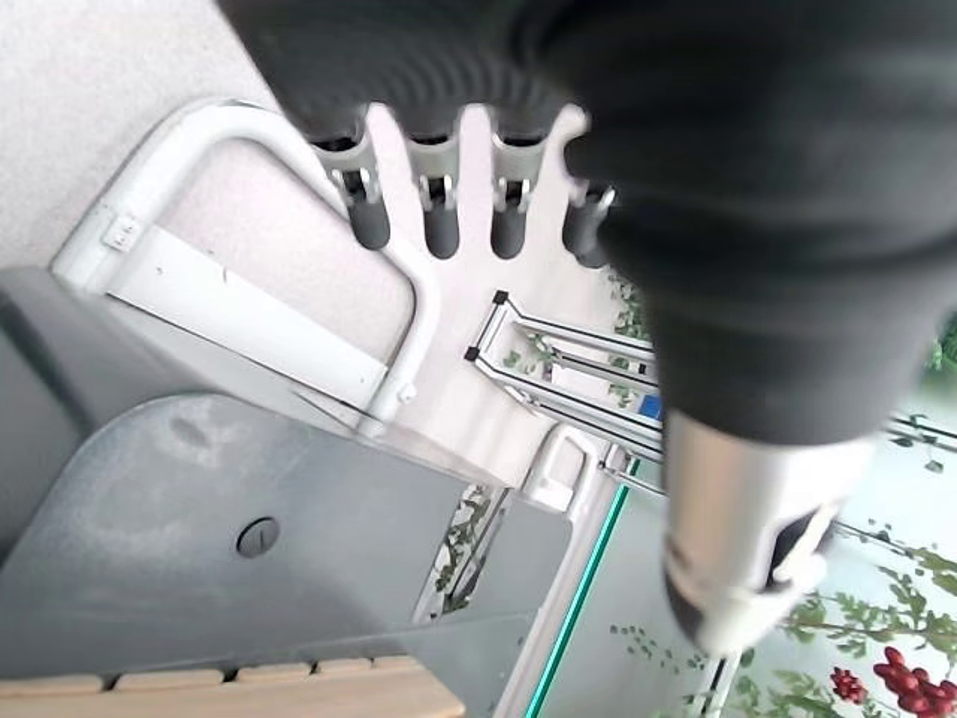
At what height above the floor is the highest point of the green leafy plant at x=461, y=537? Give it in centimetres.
42.3
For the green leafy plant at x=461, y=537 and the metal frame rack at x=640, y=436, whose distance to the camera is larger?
metal frame rack
